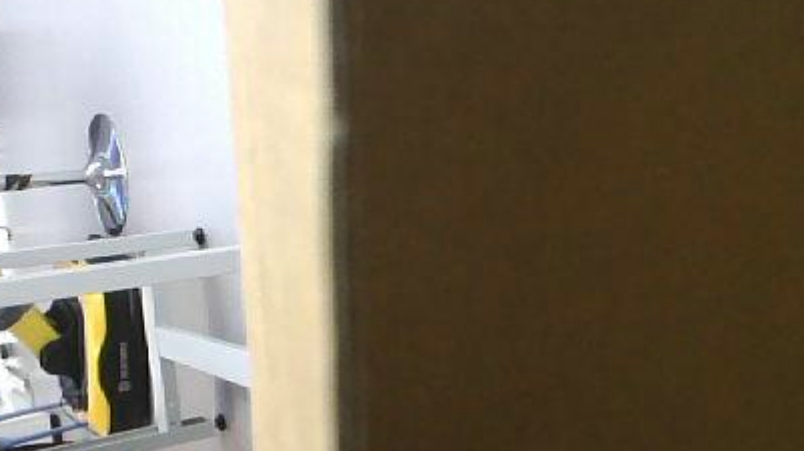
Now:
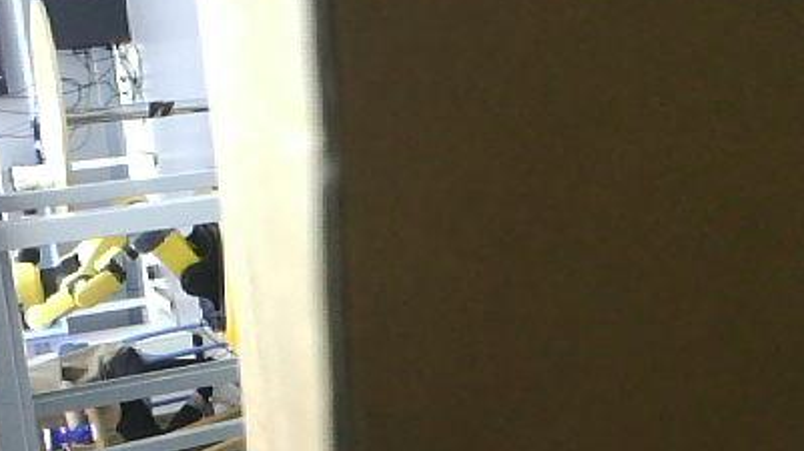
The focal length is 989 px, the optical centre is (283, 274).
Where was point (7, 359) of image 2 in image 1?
out of view
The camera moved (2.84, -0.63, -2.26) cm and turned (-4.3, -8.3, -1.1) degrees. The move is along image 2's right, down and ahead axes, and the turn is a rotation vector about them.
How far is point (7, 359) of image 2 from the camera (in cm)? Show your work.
In image 1: out of view, so can't triangulate
Depth ≈ 186.8 cm
